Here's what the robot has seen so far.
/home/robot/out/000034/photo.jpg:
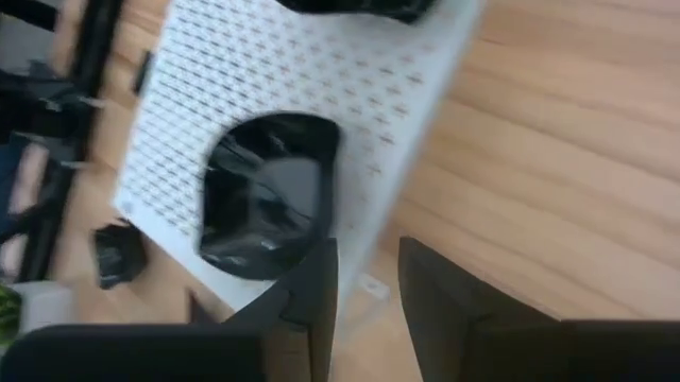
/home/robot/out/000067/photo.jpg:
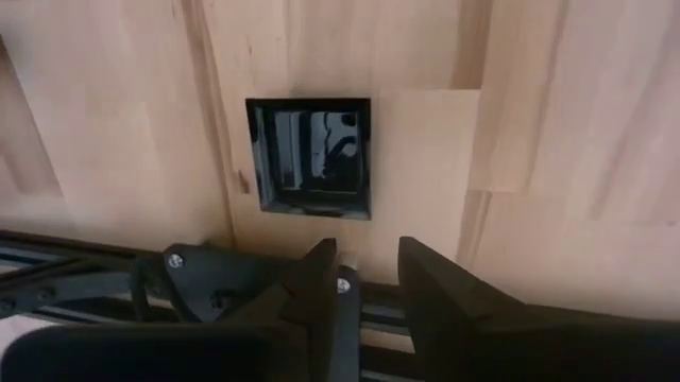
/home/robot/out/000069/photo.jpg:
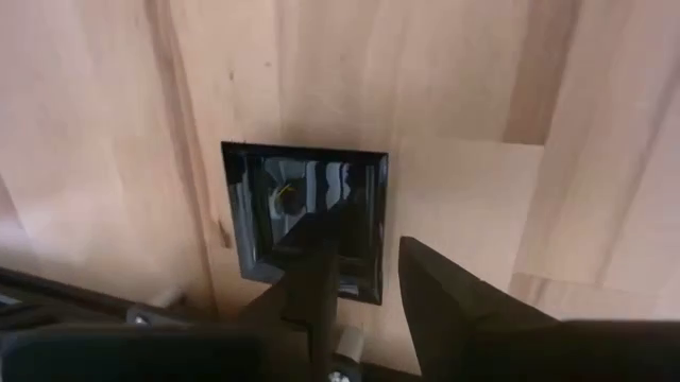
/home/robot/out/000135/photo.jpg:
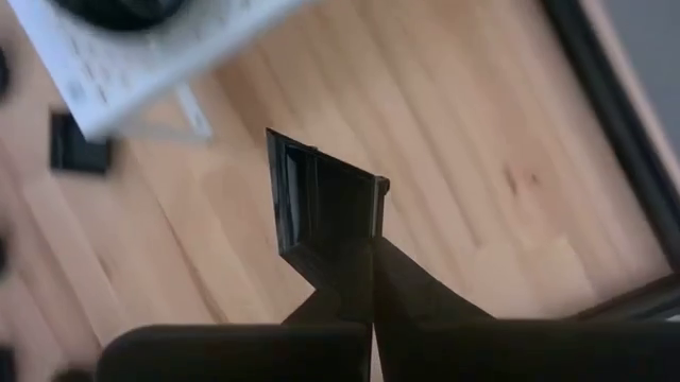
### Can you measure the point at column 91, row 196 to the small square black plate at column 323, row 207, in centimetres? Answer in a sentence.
I'd say 31.5 cm.

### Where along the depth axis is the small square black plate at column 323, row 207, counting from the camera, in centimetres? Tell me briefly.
Looks like 14.1 cm.

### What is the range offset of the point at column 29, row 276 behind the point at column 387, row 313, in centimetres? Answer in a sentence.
It's 28.0 cm deeper.

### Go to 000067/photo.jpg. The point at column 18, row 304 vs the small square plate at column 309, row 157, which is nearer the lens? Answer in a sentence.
The nearer one is the small square plate at column 309, row 157.

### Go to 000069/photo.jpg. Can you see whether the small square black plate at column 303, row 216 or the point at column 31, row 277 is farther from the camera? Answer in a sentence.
That's the point at column 31, row 277.

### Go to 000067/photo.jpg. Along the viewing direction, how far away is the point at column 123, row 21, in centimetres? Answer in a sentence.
The point at column 123, row 21 sits about 17.9 cm away.

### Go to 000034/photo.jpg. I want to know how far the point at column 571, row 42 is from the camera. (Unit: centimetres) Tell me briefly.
Somewhere near 25.0 cm.

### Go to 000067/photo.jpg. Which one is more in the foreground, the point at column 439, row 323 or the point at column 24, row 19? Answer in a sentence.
The point at column 439, row 323 is closest.

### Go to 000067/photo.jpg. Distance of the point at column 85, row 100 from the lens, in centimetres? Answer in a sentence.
That's 20.4 cm.

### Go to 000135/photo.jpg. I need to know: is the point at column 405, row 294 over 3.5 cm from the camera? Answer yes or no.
Yes.

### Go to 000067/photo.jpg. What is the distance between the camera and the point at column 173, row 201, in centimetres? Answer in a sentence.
That's 21.9 cm.

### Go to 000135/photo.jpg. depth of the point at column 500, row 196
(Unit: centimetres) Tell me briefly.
Close to 30.0 cm.

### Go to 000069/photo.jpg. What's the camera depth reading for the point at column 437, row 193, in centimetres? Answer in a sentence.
The depth is 12.6 cm.

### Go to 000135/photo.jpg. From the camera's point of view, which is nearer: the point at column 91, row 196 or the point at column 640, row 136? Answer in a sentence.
It looks like the point at column 640, row 136 is nearer.

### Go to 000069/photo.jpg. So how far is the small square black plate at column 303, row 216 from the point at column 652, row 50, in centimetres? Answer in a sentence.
The distance is about 11.3 cm.

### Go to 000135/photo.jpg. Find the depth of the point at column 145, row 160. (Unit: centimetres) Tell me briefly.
33.3 cm or so.

